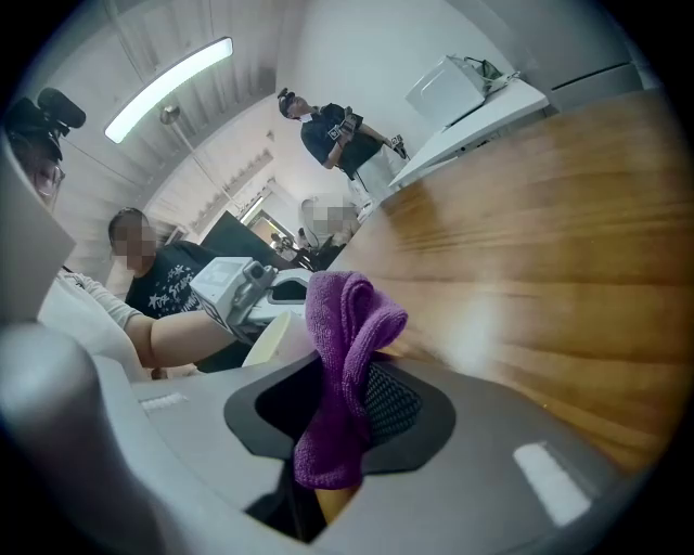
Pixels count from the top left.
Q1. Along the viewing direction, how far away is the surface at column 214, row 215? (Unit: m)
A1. 2.70

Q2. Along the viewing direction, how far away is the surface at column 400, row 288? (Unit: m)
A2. 0.19

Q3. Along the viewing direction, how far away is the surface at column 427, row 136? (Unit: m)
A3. 1.14

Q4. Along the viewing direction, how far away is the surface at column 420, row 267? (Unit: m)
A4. 0.19

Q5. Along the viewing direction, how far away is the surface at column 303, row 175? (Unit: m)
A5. 2.95

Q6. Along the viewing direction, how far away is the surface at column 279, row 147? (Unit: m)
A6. 2.61

